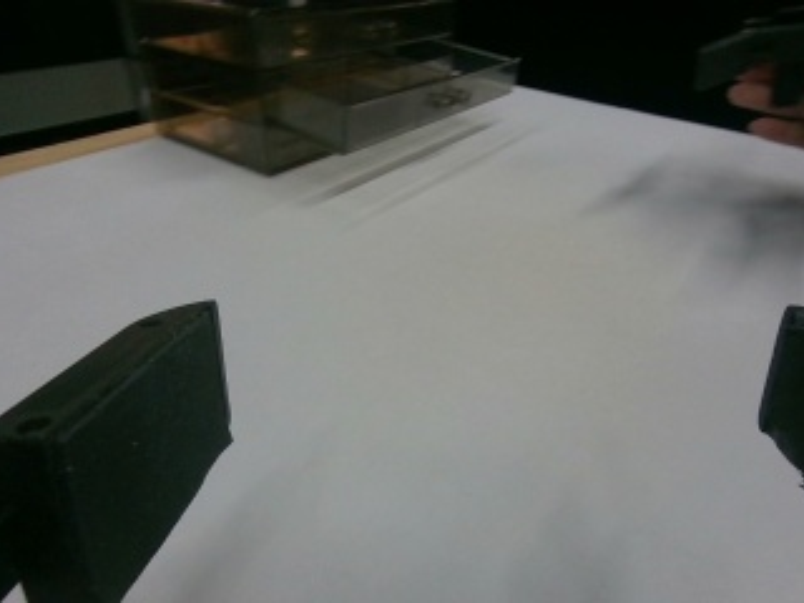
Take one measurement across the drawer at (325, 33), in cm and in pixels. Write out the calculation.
Physical size ~ 25.2 cm
Endpoints: (134, 33), (445, 33)
Size in pixels = 445 - 134 = 311 px
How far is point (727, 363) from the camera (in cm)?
24.7
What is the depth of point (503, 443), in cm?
20.0
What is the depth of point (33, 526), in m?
0.057
